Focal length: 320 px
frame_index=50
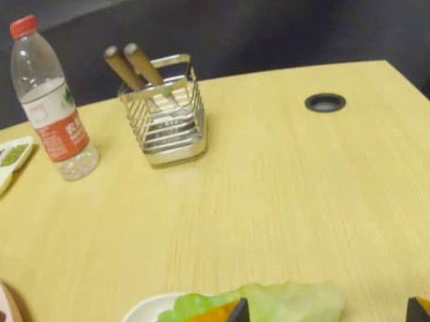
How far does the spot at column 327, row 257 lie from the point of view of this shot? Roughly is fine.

225 mm

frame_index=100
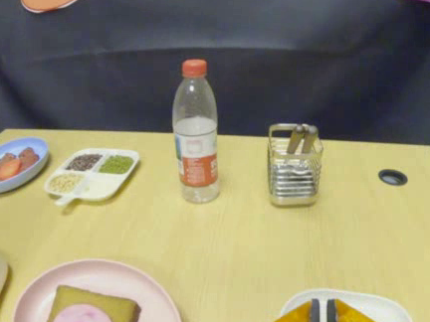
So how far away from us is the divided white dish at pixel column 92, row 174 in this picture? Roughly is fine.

564 mm

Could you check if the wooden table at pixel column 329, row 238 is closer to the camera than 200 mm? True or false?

false

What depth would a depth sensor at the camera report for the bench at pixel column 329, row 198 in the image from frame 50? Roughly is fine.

277 mm

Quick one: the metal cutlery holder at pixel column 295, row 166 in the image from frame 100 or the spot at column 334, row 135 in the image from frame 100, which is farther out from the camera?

the spot at column 334, row 135 in the image from frame 100

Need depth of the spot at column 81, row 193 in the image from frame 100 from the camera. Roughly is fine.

513 mm

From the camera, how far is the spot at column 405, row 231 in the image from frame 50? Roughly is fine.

219 mm

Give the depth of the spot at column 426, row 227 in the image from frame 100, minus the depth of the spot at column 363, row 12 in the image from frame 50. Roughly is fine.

-173 mm

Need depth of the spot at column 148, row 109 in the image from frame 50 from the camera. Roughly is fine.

364 mm

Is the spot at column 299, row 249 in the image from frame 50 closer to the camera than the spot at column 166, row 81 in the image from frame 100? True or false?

true

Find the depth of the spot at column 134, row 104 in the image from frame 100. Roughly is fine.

818 mm

